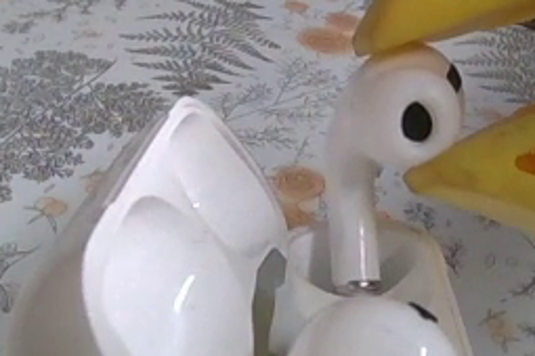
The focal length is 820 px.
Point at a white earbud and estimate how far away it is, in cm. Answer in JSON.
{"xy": [389, 128], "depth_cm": 9.1}
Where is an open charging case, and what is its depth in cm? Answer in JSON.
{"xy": [150, 346], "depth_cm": 5.9}
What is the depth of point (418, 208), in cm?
42.9
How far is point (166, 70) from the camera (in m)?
0.51
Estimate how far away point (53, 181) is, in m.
0.39
